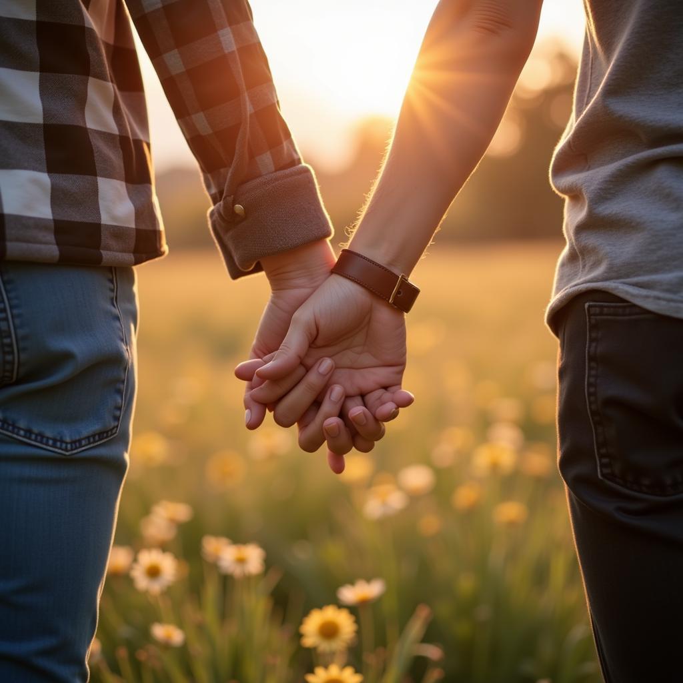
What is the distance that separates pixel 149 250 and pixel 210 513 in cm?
169

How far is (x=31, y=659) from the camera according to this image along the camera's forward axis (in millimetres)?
826

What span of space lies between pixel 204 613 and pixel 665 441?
1.25 m

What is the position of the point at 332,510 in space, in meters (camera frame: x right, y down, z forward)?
(-0.03, 0.60, 2.69)

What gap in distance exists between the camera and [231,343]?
636 cm

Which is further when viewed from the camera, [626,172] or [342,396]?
[342,396]

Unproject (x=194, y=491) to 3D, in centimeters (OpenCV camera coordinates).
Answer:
(-52, 53, 266)

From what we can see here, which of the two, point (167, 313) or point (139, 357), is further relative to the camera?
point (167, 313)

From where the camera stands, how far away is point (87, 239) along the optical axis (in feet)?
2.99

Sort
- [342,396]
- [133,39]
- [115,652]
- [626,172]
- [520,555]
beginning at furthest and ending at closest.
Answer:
[520,555]
[115,652]
[342,396]
[133,39]
[626,172]

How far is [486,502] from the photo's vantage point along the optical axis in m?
2.23

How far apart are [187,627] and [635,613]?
1087 mm

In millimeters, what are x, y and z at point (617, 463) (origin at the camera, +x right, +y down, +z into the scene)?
(303, 134, 830)

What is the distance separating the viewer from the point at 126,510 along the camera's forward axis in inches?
99.7

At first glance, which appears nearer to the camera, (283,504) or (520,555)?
(520,555)

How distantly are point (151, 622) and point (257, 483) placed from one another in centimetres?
93

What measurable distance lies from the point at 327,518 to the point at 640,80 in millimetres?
2096

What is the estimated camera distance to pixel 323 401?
51.9 inches

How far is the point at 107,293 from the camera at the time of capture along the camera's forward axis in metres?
0.95

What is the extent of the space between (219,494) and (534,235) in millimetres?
33455

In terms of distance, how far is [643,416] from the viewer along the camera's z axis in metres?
0.82

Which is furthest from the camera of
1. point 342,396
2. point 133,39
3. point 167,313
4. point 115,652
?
point 167,313

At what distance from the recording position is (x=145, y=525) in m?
2.21
